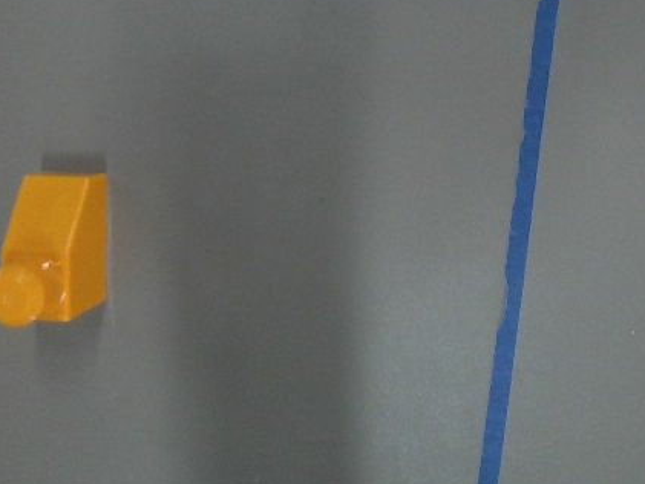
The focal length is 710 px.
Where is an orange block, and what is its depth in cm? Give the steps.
Position in the image: (51, 277)
Endpoints: (44, 318), (47, 173)
Size in pixels = sqrt((47 - 44)^2 + (318 - 173)^2) = 145 px
Actual size ≈ 6.7 cm
Depth = focal length * actual size / size in pixels = 710 * 6.7 / 145 = 32.8 cm
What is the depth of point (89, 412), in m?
0.35
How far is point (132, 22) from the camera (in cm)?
34.4
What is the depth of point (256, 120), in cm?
34.6
